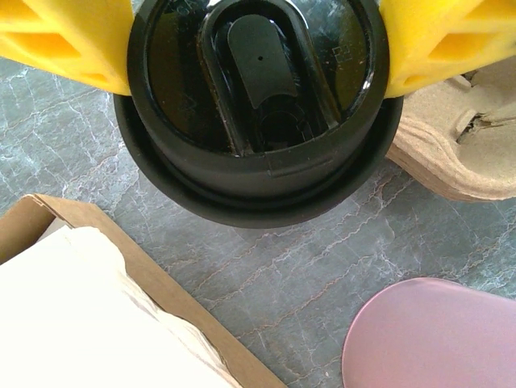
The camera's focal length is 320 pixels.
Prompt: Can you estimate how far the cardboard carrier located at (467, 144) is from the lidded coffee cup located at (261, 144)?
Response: about 0.150 metres

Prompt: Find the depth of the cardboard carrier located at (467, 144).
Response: about 0.176 metres

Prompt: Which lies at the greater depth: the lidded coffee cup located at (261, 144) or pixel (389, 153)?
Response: pixel (389, 153)

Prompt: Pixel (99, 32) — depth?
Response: about 0.069 metres

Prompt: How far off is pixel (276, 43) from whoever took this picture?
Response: about 0.088 metres

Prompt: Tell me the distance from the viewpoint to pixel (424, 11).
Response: about 0.063 metres

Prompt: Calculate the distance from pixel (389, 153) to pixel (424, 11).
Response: about 0.098 metres

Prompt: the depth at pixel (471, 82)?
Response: about 0.184 metres

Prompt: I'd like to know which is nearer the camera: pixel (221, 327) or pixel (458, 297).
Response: pixel (458, 297)

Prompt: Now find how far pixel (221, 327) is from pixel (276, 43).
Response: about 0.158 metres

